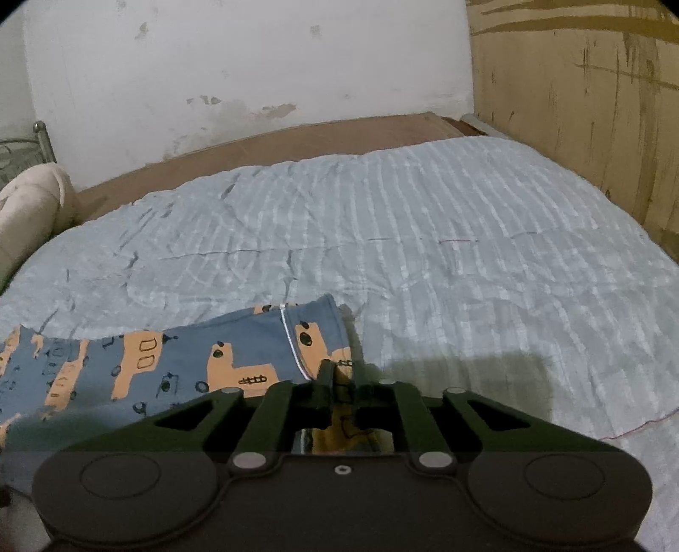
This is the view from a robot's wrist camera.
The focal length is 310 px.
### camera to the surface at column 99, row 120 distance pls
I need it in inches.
roughly 43.6 in

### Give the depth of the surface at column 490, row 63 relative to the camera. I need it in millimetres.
roughly 809 mm

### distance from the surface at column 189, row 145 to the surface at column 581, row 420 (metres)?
roughly 1.602 m

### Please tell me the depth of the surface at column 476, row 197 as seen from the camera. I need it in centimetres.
roughly 32.0 cm

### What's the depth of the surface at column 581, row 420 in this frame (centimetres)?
roughly 12.2 cm

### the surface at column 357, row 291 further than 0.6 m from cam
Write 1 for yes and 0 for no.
0

